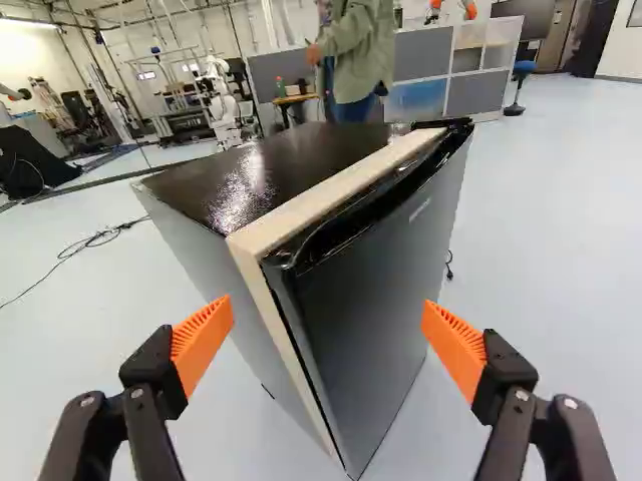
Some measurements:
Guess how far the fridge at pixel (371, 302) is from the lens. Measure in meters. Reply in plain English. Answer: The depth of the fridge at pixel (371, 302) is 0.32 m.
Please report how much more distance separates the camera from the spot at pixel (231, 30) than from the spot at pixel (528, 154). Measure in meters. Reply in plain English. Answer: The front-to-back separation from the spot at pixel (528, 154) back to the spot at pixel (231, 30) is 2.92 m.
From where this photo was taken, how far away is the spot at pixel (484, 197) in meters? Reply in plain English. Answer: The spot at pixel (484, 197) sits 1.78 m from the camera.
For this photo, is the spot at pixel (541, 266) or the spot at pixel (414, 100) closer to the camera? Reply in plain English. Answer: The nearer to the camera, of the spot at pixel (541, 266) and the spot at pixel (414, 100), is the spot at pixel (541, 266).
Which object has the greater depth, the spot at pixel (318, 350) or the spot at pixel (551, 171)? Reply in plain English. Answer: Comparing the spot at pixel (318, 350) with the spot at pixel (551, 171), the object at greater depth is the spot at pixel (551, 171).
